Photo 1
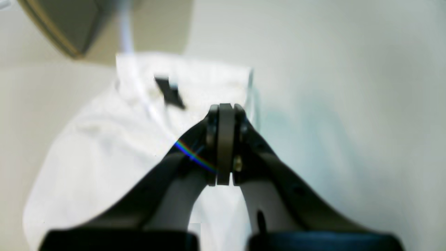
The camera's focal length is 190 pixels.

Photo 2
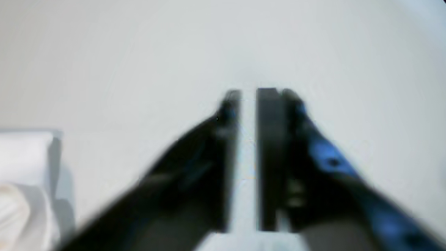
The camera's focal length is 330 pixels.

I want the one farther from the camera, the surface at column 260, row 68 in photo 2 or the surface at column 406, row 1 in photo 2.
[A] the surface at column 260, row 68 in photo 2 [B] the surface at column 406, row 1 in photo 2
B
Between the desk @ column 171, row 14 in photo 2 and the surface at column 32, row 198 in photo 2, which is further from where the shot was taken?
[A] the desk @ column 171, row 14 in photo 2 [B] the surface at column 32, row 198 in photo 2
A
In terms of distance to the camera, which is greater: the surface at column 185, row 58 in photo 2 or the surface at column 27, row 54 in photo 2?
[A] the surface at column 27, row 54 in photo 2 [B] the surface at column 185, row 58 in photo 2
B
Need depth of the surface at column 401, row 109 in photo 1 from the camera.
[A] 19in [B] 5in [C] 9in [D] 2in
C
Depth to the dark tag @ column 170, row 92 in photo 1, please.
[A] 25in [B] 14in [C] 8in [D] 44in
C
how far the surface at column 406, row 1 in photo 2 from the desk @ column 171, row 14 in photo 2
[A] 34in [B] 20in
B
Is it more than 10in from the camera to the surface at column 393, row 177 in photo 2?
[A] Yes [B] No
A
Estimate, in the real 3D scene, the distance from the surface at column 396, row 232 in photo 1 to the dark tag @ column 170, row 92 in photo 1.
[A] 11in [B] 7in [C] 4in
A
